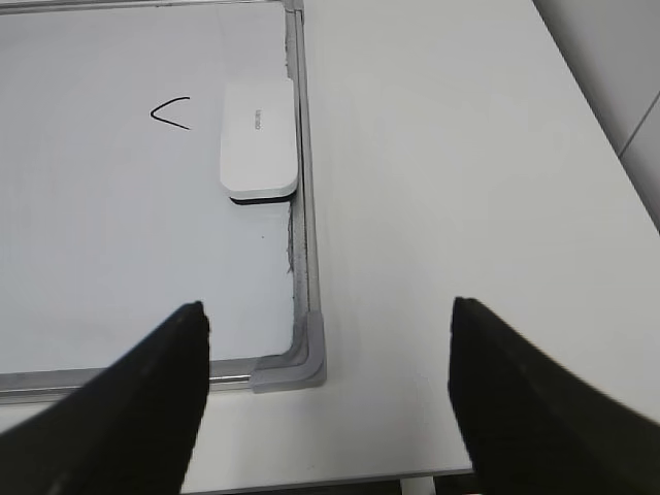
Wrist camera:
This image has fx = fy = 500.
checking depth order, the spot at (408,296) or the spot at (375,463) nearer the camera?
It's the spot at (375,463).
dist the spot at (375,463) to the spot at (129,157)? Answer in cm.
Around 31.7 centimeters, point to point.
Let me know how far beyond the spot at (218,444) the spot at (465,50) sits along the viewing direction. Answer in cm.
22.6 centimeters.
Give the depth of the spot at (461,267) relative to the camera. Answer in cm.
Depth: 37.8 centimeters.
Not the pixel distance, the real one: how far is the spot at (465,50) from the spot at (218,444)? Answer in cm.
44.1 centimeters
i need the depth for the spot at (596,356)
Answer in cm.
I'd say 33.7 centimeters.
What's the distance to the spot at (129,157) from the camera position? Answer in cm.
Maybe 44.1 centimeters.
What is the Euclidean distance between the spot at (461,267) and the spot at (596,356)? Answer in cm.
Around 10.4 centimeters, point to point.
